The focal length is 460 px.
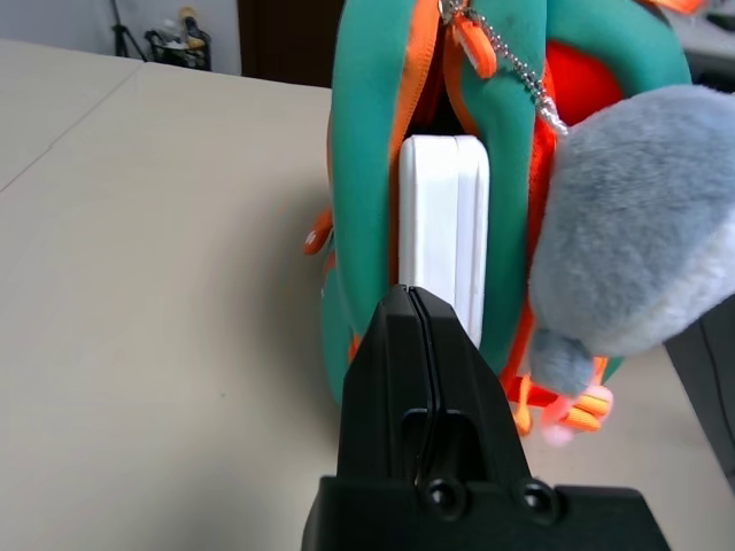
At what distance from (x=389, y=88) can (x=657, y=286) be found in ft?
0.339

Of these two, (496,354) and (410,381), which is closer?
(410,381)

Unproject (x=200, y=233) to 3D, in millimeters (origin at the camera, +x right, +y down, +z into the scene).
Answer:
(-145, -39, 395)

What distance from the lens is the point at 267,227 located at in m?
0.408

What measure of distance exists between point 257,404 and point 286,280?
11.1 centimetres

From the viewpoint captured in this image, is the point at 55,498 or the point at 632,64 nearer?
the point at 632,64

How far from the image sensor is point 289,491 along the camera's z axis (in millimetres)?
254

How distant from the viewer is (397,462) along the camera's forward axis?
0.073 metres

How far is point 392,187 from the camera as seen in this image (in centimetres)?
16.5

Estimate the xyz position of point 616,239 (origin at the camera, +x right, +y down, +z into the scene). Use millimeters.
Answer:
(74, -12, 135)

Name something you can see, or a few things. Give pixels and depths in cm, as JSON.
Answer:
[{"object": "white pencil case", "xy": [442, 218], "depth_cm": 15.8}]

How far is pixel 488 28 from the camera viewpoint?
149 mm

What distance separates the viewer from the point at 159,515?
0.238m

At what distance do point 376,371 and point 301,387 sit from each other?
0.223 metres

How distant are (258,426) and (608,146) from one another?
239 mm

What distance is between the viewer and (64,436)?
0.262 m

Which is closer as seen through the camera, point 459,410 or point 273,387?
point 459,410

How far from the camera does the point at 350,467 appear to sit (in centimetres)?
7.3
